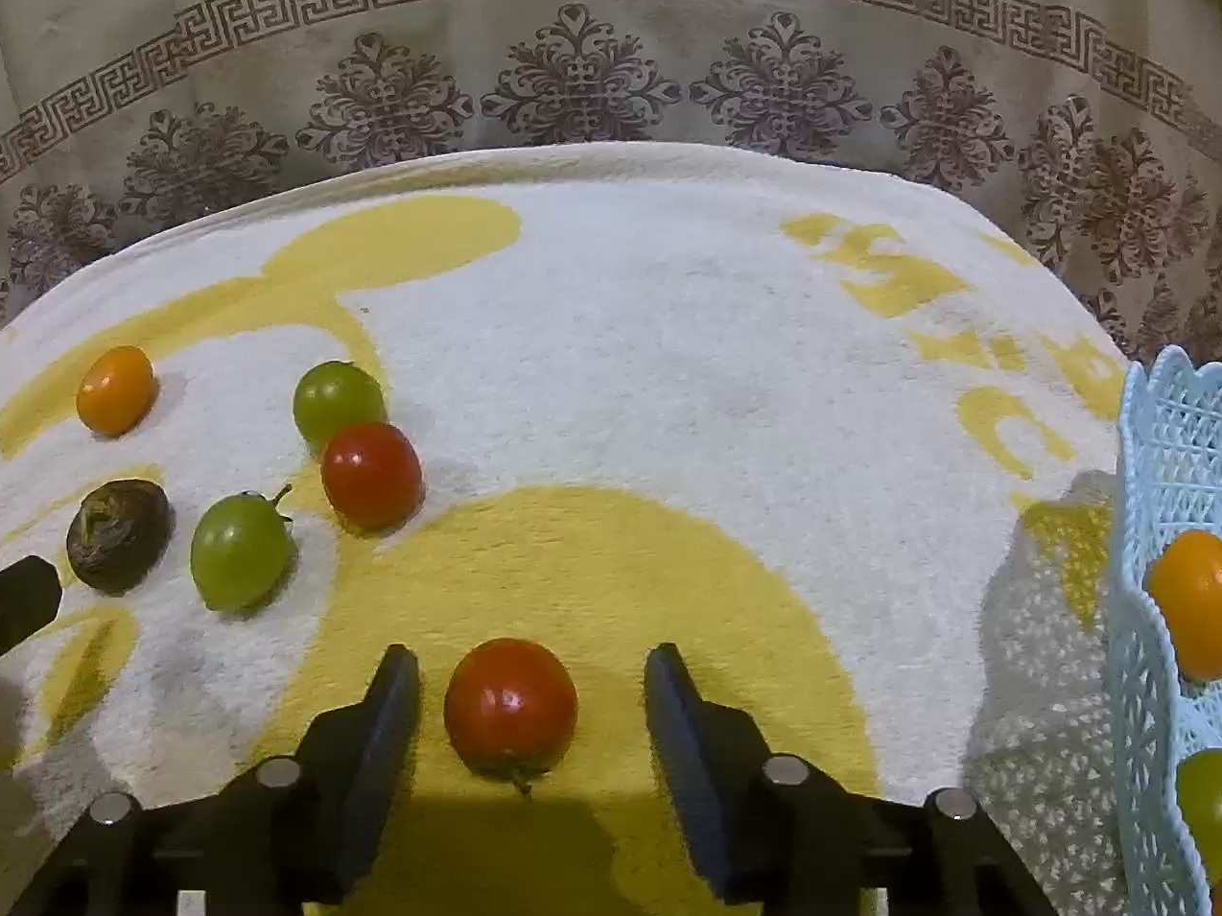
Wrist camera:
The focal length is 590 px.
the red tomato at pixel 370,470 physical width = 3 cm
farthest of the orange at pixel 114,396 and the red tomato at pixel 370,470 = the orange
